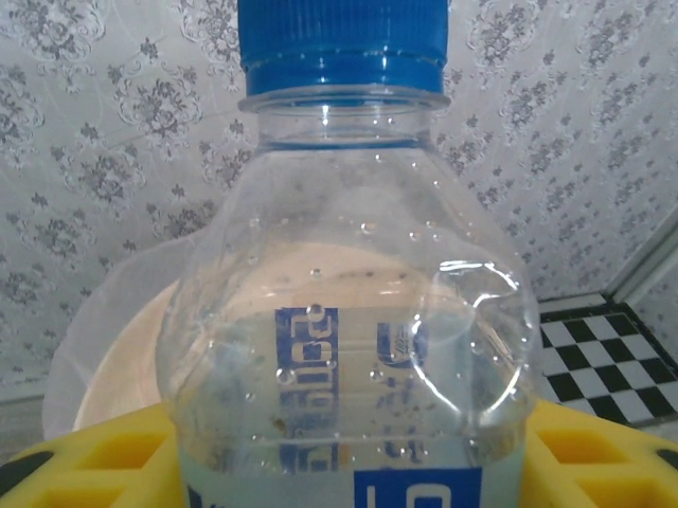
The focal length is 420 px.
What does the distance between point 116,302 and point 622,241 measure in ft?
2.365

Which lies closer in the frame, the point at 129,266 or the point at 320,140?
the point at 320,140

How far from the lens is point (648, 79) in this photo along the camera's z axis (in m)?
0.437

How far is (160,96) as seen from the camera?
1.068 feet

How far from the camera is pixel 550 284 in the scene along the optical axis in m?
0.703

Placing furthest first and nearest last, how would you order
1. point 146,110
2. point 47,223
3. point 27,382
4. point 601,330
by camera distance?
point 601,330, point 27,382, point 47,223, point 146,110

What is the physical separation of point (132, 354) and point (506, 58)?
391mm

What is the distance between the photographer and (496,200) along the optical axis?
0.516m

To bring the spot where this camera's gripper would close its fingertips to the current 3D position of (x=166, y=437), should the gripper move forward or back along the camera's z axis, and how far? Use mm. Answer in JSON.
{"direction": "back", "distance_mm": 25}

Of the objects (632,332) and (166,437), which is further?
(632,332)

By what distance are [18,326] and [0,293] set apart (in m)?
0.058

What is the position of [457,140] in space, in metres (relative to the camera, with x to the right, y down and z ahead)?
(0.118, -0.119, 0.432)

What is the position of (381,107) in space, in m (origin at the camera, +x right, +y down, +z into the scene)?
(0.007, -0.027, 0.075)

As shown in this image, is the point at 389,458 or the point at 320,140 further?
the point at 320,140

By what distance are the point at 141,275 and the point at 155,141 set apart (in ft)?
0.453

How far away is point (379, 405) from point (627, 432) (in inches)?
1.79

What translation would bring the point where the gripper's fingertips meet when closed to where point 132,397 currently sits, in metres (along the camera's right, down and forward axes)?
(-0.139, 0.058, 0.175)

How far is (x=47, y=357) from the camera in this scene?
0.512 m

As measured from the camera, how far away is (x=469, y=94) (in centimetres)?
39.6

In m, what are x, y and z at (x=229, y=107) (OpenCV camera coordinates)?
(-0.096, -0.123, 0.346)

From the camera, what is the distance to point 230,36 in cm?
30.7

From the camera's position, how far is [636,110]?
464 mm

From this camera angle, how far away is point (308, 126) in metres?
0.078

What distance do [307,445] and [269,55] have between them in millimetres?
63

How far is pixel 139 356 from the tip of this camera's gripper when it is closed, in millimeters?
226

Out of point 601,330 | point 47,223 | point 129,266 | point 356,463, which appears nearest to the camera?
point 356,463

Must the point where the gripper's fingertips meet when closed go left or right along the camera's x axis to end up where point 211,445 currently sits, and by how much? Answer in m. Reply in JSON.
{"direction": "left", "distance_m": 0.019}
